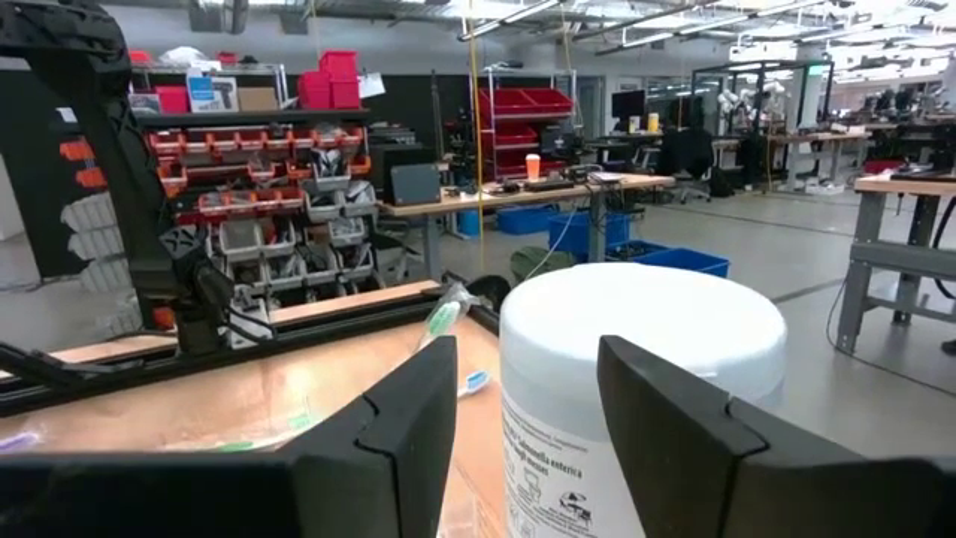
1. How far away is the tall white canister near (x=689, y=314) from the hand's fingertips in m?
About 0.096 metres.
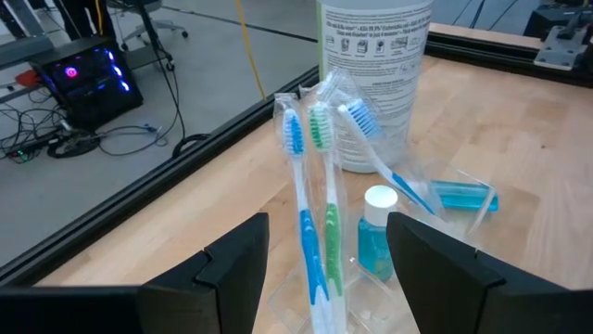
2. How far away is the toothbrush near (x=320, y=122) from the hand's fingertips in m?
About 0.079 metres.
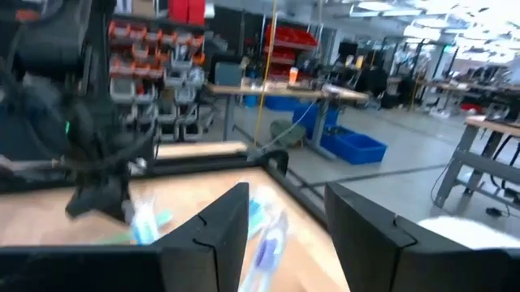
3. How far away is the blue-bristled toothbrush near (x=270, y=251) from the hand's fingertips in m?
About 0.134 metres.
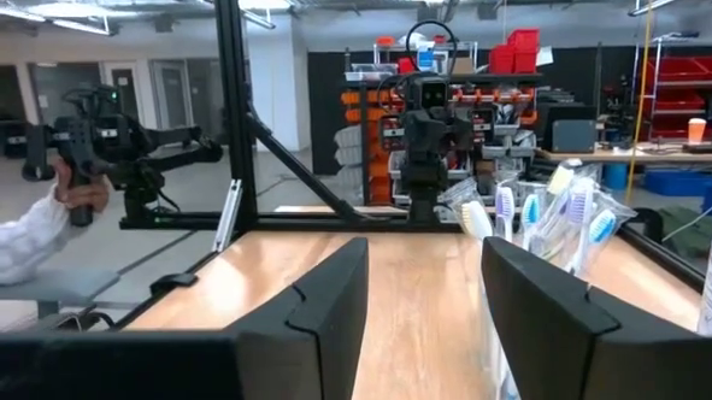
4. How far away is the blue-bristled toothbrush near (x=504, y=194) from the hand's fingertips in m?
About 0.274 metres.
